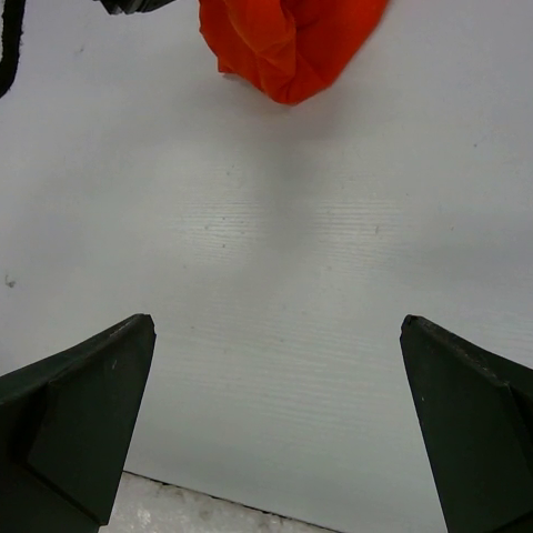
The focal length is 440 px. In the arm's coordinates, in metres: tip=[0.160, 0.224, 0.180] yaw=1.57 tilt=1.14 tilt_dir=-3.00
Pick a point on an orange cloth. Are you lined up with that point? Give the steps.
Orange cloth: at (290, 47)
Where the gripper would land if lowered straight down: (353, 355)
Gap right in the image ≈ -0.028 m
Gap up in the image ≈ 0.225 m
Image right, in the arm's axes = (cos(yaw), sin(yaw)) = (cos(1.57), sin(1.57)) = (0.001, 1.000)
Image up, in the arm's axes = (-sin(yaw), cos(yaw)) = (-1.000, 0.001)
Move = gap right × image right + gap up × image up = -0.028 × (0.001, 1.000) + 0.225 × (-1.000, 0.001) = (-0.225, -0.028) m
New position = tip + move = (0.160, 0.224) + (-0.225, -0.028) = (-0.065, 0.196) m
Length of the move = √((-0.225)² + (-0.028)²) = 0.227 m
Lined up (within 0.02 m)? 0.227 ≥ 0.02, so no
